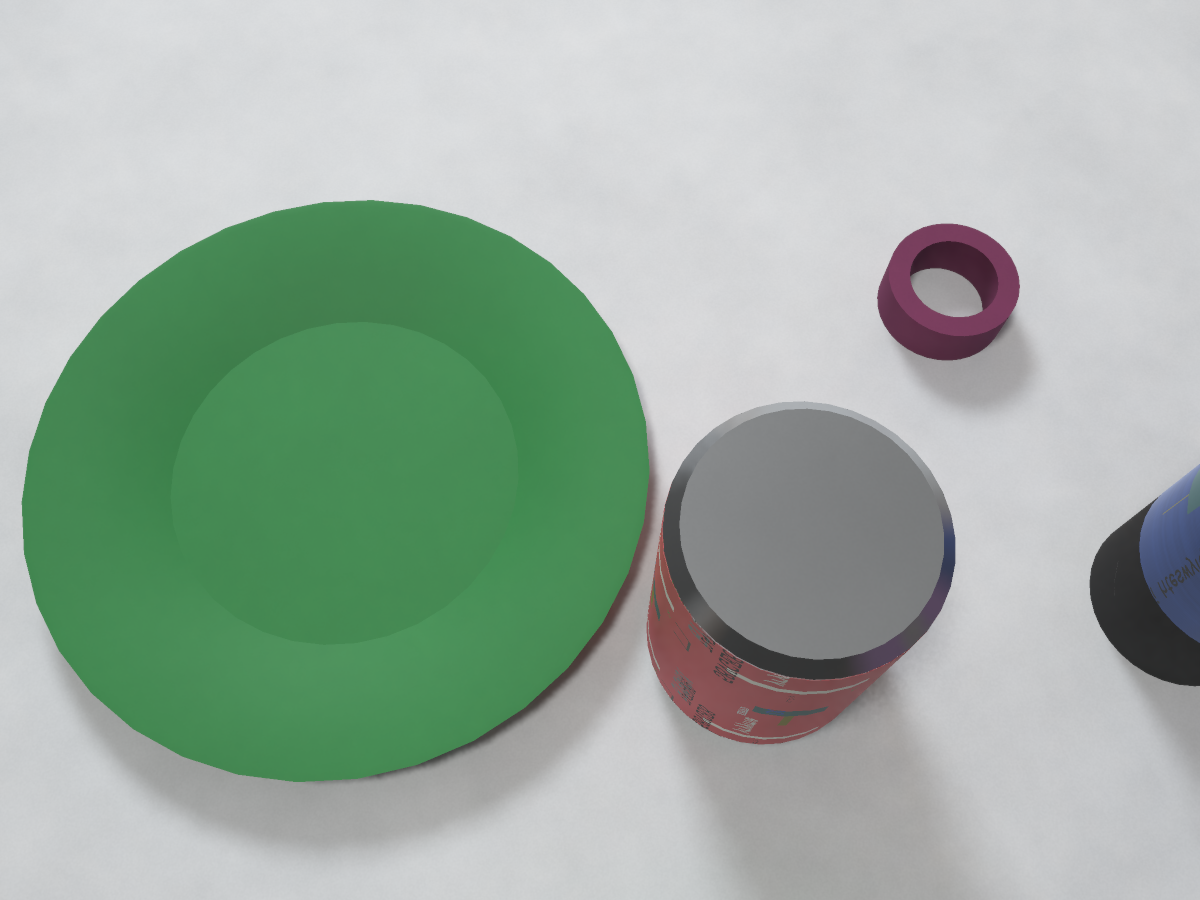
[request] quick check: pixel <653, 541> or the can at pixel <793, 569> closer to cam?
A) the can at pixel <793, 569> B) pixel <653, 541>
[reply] A
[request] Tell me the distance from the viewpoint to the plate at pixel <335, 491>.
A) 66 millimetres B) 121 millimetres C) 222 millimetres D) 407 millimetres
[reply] D
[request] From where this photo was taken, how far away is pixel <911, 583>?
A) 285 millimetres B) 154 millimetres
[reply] A
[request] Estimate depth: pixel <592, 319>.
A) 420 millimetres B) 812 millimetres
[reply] A
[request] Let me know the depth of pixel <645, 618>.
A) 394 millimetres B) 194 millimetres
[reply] A
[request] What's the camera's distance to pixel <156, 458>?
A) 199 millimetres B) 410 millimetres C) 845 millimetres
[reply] B
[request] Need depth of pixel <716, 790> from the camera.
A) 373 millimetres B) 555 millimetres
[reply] A
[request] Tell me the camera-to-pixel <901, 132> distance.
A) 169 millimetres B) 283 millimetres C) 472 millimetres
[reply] C
